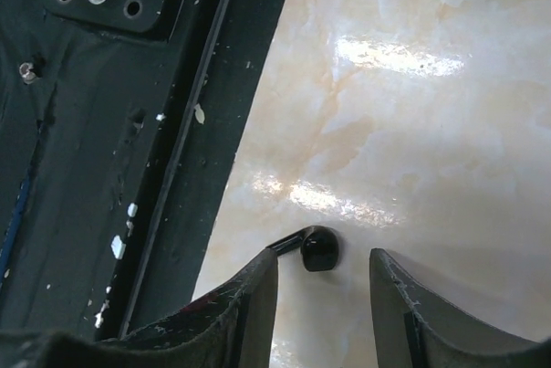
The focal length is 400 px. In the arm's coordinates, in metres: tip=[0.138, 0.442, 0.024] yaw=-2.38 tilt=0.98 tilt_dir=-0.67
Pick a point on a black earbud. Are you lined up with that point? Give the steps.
Black earbud: at (316, 239)
Where the gripper would land, going straight down: (327, 260)
Gap right in the picture ≈ -0.004 m
Gap up in the picture ≈ 0.007 m
Picture right, in the arm's axes = (cos(yaw), sin(yaw)) = (cos(-2.38), sin(-2.38)) = (-0.724, -0.690)
Picture up, in the arm's axes = (-sin(yaw), cos(yaw)) = (0.690, -0.724)
Move = gap right · picture right + gap up · picture up = -0.004 · (-0.724, -0.690) + 0.007 · (0.690, -0.724) = (0.008, -0.002) m
Target = tip + move = (0.138, 0.442) + (0.008, -0.002) = (0.146, 0.440) m
Length of the move = √(0.008² + (-0.002)²) = 0.008 m
Lined up (within 0.02 m)? 0.008 < 0.02, so yes
